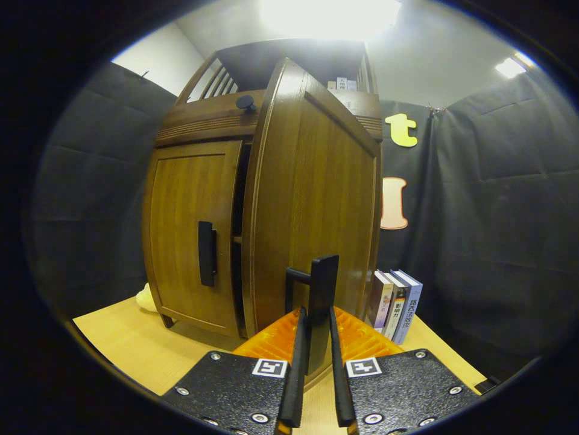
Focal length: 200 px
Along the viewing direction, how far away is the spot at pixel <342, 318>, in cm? around 12.0 cm
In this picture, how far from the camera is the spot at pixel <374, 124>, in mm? around 335 mm
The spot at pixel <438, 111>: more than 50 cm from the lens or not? yes
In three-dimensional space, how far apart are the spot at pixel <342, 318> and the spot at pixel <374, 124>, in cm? around 40.0 cm
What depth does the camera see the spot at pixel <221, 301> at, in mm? around 374 mm
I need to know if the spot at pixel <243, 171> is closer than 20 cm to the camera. no
